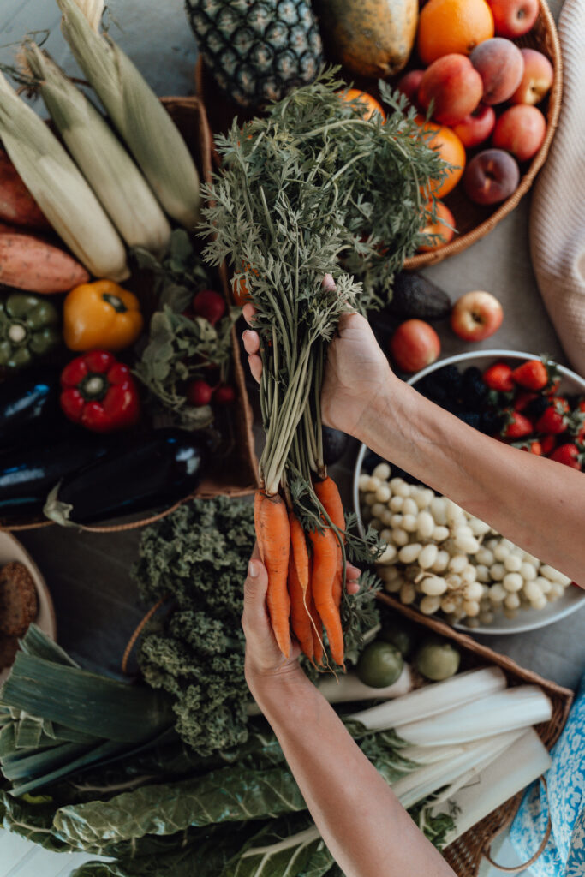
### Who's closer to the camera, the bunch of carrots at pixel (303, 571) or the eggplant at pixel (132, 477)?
bunch of carrots

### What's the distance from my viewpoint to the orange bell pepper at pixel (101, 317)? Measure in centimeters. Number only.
76.5

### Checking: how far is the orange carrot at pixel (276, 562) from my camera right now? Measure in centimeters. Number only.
62.3

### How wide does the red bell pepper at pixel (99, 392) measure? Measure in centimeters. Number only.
8.3

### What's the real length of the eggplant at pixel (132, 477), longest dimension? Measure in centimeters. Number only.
18.3

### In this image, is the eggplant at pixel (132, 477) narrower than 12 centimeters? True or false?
true

